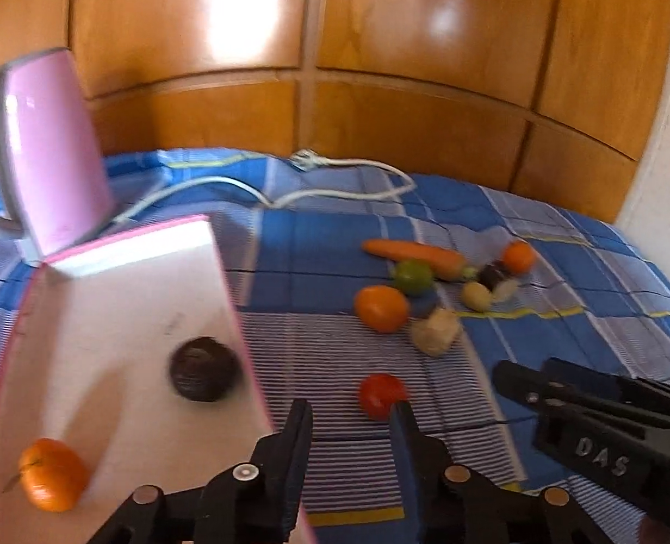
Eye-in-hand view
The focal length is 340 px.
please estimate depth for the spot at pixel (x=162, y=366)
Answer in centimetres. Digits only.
19.5

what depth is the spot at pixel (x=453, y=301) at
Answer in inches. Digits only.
11.4

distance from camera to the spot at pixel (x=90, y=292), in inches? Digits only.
9.7

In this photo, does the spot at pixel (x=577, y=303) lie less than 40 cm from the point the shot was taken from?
Yes

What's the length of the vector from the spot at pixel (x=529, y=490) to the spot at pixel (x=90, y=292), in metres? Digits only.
0.375

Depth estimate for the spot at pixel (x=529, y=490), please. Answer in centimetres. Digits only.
14.1

